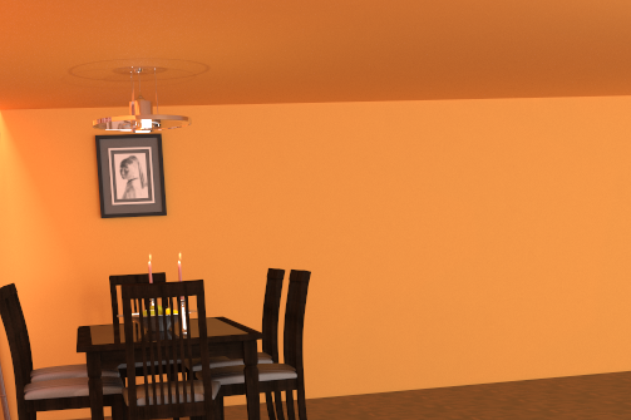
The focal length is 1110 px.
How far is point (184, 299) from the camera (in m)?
4.401
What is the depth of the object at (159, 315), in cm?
466.7
